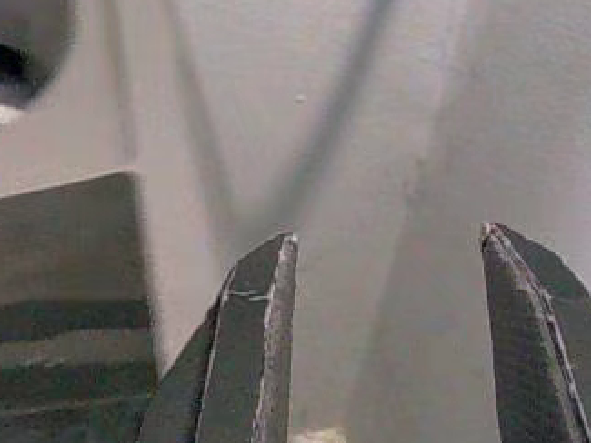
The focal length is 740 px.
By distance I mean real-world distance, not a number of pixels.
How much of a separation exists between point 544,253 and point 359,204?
0.663 m

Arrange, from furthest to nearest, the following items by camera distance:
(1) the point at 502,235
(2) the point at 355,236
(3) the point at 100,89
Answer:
1. (2) the point at 355,236
2. (3) the point at 100,89
3. (1) the point at 502,235

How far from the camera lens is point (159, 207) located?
18.6 cm

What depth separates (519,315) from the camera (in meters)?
0.092

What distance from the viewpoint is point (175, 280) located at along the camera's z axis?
0.569ft

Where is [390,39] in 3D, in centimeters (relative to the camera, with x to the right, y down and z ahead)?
(8.5, -16.5, 65.7)

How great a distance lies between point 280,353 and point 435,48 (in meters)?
0.625

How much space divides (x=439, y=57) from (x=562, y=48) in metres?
0.160

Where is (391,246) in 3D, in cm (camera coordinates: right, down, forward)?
(10.4, 2.6, 80.6)

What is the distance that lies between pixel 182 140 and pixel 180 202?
0.027 metres

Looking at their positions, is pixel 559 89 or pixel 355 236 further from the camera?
pixel 355 236

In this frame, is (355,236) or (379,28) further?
(355,236)

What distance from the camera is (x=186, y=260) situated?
18.1cm

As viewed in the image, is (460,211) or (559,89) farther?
(460,211)

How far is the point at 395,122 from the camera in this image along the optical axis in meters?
0.711

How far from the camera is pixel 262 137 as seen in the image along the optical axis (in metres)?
0.675

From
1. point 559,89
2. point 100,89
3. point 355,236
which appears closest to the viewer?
point 100,89

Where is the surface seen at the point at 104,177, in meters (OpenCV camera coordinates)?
(-0.048, -0.011, 0.184)

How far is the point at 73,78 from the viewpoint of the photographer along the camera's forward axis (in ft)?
0.720

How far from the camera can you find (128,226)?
0.586 ft

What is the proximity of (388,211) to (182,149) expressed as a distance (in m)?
0.580

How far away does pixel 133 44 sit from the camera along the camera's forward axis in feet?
0.778
